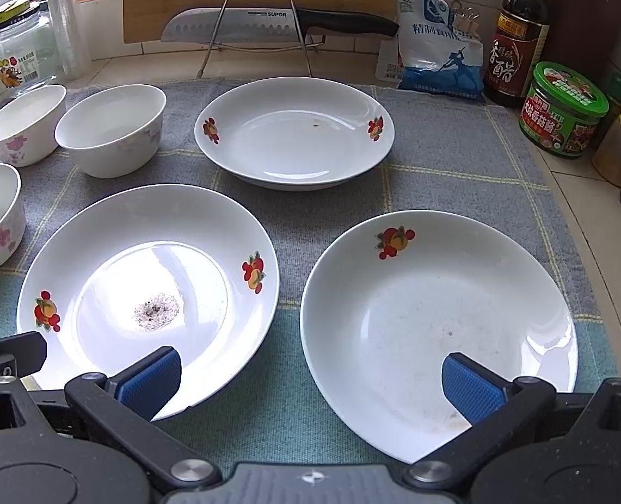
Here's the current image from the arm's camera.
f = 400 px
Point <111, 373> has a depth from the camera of 8.9 inches.
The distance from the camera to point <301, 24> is 17.5 inches.
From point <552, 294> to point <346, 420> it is 6.7 inches.
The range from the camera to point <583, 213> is 13.8 inches.
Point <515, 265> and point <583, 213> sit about 6.4 inches from each other.
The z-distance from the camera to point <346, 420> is 7.5 inches.
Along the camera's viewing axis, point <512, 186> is 14.3 inches out.
